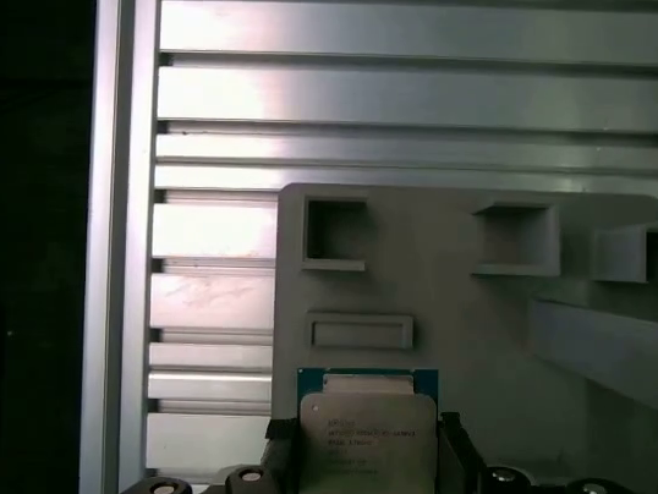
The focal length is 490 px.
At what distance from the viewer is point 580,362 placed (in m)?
0.215

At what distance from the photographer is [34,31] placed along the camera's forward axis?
1.134m

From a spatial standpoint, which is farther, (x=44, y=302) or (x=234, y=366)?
(x=44, y=302)

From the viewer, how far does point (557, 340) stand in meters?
0.237

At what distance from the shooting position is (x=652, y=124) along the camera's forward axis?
0.277 metres

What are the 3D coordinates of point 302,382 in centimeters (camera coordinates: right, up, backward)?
(-0.9, -4.5, -16.1)

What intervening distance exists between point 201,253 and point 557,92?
0.226 m

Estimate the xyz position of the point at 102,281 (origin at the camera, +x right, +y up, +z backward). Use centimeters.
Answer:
(-13.0, -2.0, -27.9)

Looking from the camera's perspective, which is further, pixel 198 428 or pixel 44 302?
pixel 44 302

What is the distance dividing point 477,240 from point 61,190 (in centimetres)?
112.5

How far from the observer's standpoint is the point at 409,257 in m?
0.270

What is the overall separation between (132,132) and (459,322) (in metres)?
0.215

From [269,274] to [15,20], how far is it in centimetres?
123.5

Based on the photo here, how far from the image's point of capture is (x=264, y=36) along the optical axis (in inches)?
11.10

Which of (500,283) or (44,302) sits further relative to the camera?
(44,302)

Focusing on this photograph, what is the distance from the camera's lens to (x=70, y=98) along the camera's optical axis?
113.6 centimetres

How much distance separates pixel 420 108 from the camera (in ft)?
0.917

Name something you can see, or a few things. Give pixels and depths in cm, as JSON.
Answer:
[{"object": "grey fixture", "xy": [500, 316], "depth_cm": 26.8}, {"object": "cpu", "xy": [365, 439], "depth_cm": 14.9}]
